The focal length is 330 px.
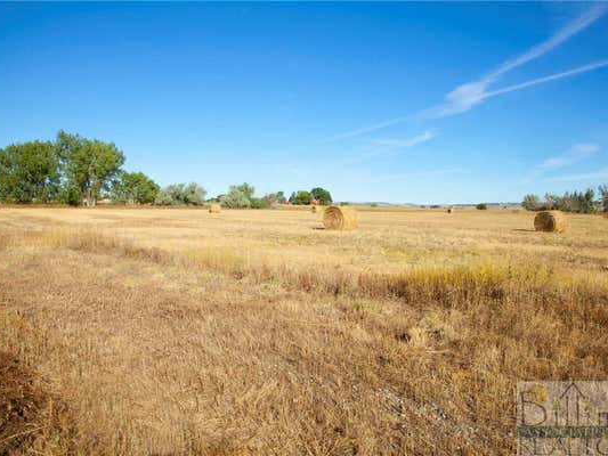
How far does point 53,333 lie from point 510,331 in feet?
21.2

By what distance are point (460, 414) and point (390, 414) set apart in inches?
24.7

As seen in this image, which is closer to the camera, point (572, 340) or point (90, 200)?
point (572, 340)

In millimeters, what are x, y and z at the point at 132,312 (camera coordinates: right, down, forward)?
(-2950, 1473, 5738)

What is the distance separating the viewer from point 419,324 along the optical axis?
5048 millimetres

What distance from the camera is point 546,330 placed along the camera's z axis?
14.6 feet

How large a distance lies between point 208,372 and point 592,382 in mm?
4047

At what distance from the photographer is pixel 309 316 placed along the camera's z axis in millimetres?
5490

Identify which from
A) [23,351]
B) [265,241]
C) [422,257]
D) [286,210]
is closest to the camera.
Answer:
[23,351]

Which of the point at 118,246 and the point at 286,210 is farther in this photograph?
the point at 286,210

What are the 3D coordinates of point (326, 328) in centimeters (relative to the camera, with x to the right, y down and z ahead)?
(35, 151, 490)

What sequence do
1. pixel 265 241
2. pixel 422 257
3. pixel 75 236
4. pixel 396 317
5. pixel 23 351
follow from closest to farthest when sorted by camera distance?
pixel 23 351
pixel 396 317
pixel 422 257
pixel 75 236
pixel 265 241

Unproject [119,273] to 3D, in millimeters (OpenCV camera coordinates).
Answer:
(-4962, 1220, 8946)

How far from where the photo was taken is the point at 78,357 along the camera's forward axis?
3985mm

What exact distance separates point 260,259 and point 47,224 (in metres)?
27.0

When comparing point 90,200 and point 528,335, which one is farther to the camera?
point 90,200

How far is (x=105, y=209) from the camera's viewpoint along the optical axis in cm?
6569

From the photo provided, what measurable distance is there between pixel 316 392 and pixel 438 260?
9145 mm

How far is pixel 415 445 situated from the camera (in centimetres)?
256

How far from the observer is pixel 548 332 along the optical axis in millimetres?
4398

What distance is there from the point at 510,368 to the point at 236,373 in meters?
3.05

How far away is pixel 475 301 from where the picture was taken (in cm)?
578

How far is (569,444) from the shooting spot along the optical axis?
2.62 meters
